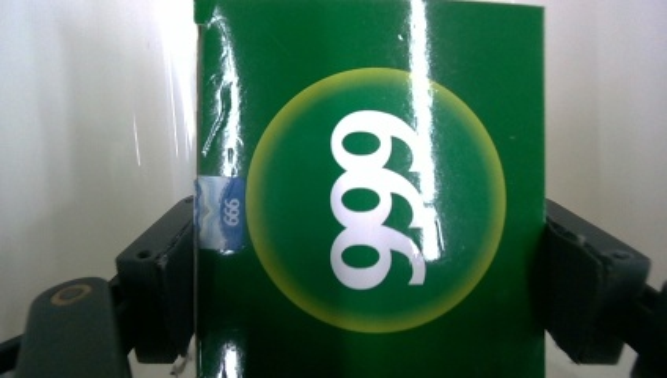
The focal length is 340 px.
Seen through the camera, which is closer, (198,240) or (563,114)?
(198,240)

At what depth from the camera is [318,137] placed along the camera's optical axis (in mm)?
75

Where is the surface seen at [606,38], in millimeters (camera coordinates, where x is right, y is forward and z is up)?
(171, 211, 94)

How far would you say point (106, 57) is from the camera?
0.543ft

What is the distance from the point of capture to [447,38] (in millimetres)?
77

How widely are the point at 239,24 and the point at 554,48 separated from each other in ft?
0.687

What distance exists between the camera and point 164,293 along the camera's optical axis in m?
0.066

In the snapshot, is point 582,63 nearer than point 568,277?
No

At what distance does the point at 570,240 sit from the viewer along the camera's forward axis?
0.072 metres

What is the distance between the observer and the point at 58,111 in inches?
6.42

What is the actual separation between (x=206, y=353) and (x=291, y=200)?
0.038 metres

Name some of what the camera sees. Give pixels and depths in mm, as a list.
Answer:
- glossy green box [370,213]: 75 mm

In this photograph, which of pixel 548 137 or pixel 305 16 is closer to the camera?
pixel 305 16

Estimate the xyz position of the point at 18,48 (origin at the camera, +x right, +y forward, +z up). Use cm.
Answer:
(-14.7, 15.9, 6.6)

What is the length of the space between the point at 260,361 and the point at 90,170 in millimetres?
146

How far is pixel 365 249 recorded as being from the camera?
75mm

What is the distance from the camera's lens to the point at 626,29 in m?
0.213
